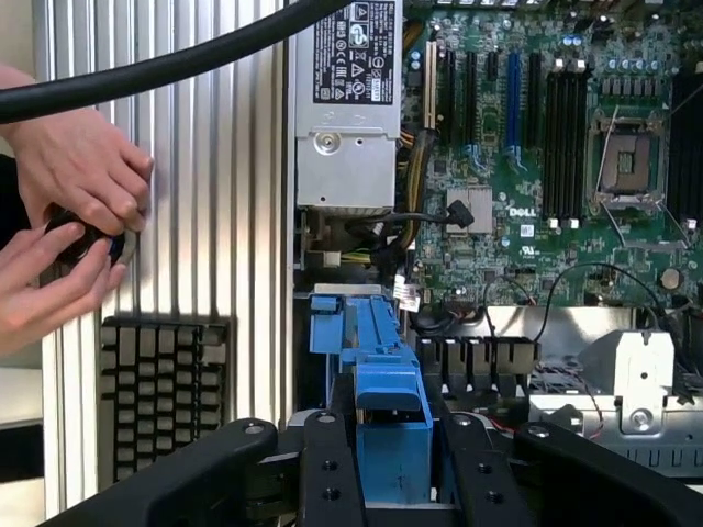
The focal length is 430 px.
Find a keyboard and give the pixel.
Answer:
[159,389]

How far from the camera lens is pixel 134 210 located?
404 mm

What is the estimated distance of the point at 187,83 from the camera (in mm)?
436

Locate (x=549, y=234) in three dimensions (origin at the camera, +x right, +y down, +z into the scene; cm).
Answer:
(19.8, -3.4, 42.9)

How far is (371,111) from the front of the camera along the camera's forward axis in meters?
0.271

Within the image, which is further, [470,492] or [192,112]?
[192,112]

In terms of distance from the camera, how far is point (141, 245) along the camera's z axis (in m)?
0.445

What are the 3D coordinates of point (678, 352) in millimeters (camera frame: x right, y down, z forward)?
(333, 86, 435)

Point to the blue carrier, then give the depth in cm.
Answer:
[392,412], 11.7 cm

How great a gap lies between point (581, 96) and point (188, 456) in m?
0.463

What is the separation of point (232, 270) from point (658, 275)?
43.3 cm

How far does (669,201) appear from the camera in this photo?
1.384ft

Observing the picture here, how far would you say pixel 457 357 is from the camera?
1.172 ft

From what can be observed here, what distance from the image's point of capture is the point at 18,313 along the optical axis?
35.4 centimetres

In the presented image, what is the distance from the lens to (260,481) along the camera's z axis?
0.098 meters

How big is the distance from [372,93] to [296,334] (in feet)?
0.550

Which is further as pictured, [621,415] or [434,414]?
[621,415]

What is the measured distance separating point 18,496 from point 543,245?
0.738 meters

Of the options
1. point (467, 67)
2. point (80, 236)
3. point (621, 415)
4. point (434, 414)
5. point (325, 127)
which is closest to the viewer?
point (434, 414)
